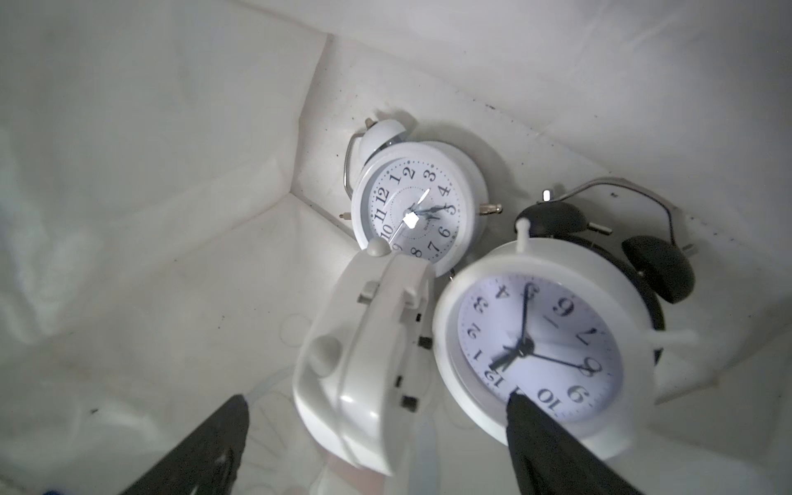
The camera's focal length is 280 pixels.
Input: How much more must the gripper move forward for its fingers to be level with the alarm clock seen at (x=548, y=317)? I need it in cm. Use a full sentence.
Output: The axial distance from the jaws to the alarm clock seen at (x=548, y=317) is 3.6 cm.
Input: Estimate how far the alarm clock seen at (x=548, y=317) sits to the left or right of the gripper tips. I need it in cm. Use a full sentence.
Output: Compared with the fingertips, the alarm clock seen at (x=548, y=317) sits off to the side by 7.2 cm to the right.
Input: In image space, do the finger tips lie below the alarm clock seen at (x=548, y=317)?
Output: Yes.
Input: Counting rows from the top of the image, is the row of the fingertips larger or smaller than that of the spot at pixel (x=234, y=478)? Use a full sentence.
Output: The row number is smaller for the fingertips.
